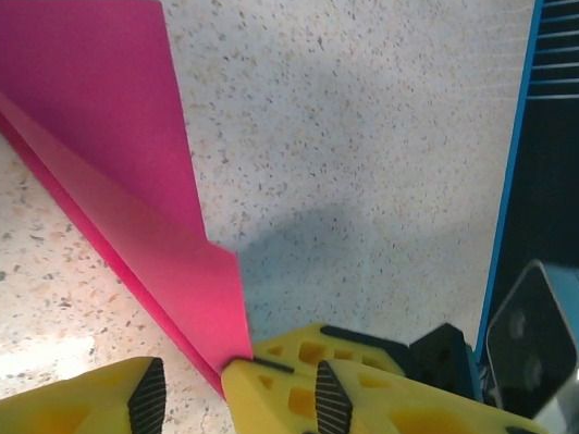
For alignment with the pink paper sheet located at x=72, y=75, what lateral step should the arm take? 5.3 cm left.
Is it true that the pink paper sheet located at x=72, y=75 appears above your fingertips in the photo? Yes.
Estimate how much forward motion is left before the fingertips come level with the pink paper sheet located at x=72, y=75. 7.0 cm.
